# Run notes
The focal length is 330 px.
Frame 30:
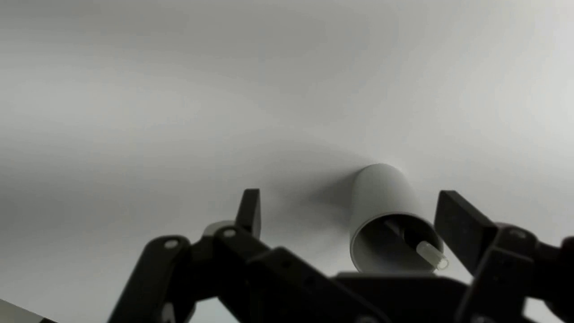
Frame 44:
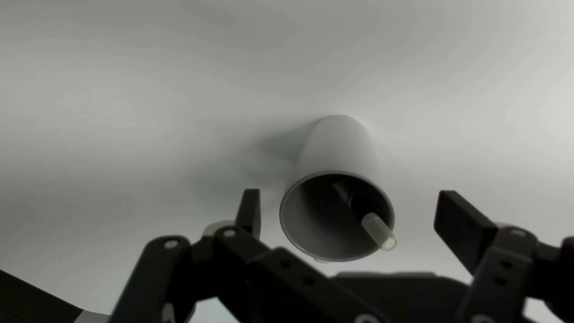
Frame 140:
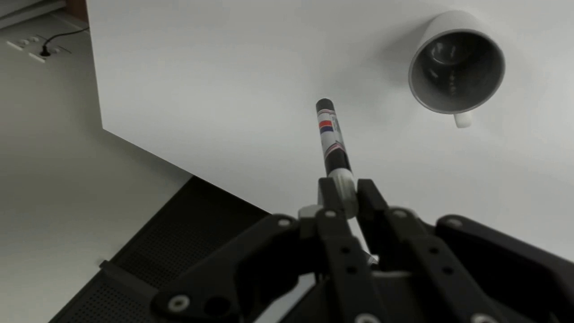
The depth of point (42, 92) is 127.7 centimetres.
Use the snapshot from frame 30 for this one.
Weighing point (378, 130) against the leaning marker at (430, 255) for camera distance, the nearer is the leaning marker at (430, 255).
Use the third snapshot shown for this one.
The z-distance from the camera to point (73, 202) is 101.1 centimetres.
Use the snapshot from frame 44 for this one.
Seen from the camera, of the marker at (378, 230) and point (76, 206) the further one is point (76, 206).
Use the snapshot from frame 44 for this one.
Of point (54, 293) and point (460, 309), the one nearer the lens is point (460, 309).
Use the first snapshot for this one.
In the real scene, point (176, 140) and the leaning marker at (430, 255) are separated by 33.7 centimetres, point to point.
